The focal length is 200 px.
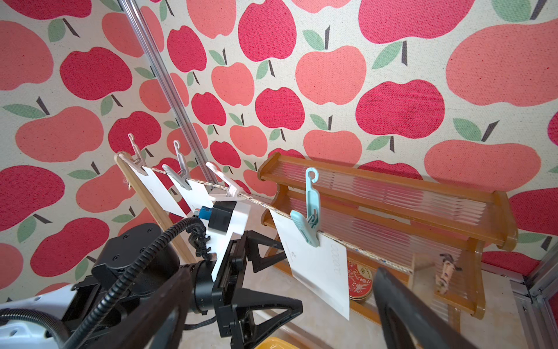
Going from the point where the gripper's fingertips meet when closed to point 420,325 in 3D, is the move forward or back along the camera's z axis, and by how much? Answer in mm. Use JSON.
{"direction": "back", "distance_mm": 31}

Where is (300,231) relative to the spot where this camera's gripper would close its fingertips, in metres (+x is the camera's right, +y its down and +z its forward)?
(0.021, 0.011, 0.109)

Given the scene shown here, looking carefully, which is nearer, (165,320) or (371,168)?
(165,320)

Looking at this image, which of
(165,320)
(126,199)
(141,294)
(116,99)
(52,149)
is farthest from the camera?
(126,199)

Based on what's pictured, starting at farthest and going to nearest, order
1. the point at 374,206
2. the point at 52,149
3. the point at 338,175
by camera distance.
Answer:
the point at 52,149 → the point at 338,175 → the point at 374,206

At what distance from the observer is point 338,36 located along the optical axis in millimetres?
463

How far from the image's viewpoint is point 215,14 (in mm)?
582

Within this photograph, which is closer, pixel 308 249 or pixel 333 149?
pixel 308 249

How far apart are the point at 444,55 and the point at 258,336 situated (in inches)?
21.68

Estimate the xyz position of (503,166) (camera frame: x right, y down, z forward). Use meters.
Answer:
(0.497, -0.004, 0.433)

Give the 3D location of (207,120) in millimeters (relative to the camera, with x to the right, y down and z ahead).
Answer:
(-317, -194, 849)

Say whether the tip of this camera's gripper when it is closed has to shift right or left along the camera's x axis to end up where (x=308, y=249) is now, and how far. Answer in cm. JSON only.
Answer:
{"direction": "right", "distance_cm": 3.2}

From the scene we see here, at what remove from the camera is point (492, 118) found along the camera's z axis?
0.401 m

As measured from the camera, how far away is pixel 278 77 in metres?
0.590

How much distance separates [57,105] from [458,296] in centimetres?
108.9

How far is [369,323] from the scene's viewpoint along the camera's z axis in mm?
485

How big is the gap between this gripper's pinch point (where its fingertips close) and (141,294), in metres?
0.216

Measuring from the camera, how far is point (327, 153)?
0.643 metres

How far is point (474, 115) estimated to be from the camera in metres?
0.413

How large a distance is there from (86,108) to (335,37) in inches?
30.82

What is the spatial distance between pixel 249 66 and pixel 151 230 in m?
0.531

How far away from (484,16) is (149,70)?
0.977 m

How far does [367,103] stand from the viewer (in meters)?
0.508

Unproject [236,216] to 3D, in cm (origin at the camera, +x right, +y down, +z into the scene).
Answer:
(-5.4, 5.4, 23.8)

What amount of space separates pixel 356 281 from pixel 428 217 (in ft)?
0.888

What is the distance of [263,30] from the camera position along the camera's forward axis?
0.541 metres
